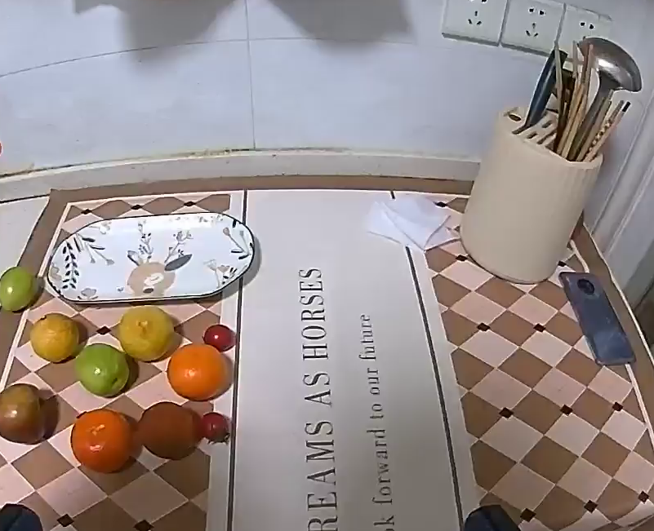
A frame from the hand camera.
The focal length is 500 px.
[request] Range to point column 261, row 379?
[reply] 54.1 cm or so.
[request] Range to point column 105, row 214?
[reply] 72.8 cm or so.
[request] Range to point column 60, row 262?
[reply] 62.3 cm or so.
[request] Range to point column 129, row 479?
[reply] 44.3 cm or so.
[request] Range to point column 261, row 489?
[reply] 44.9 cm or so.
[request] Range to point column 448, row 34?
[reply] 66.1 cm or so.
